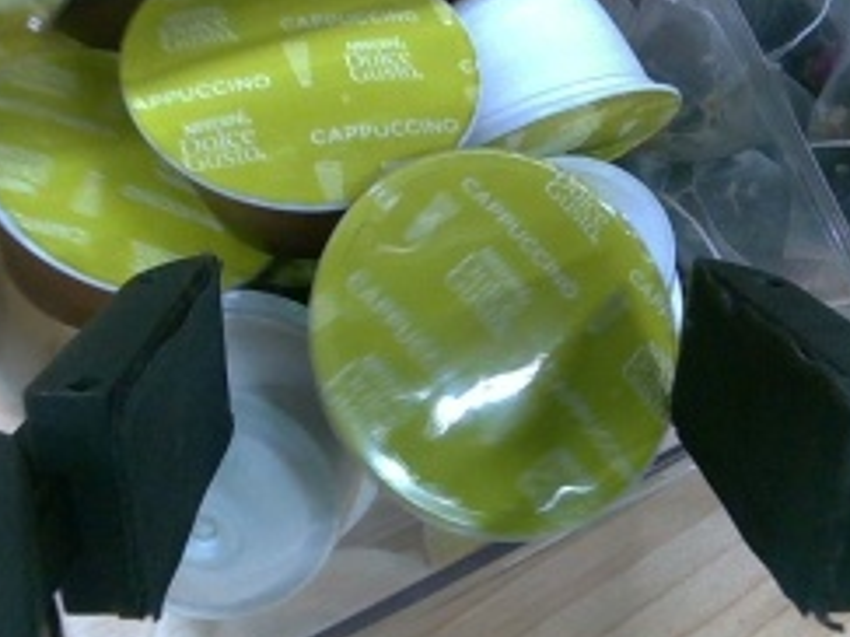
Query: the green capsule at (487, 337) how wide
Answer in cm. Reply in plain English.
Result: From the image, the width of the green capsule at (487, 337) is estimated at 4.6 centimetres.
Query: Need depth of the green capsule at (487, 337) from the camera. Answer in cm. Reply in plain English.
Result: From the viewpoint of this photo, the green capsule at (487, 337) is 9.9 centimetres away.
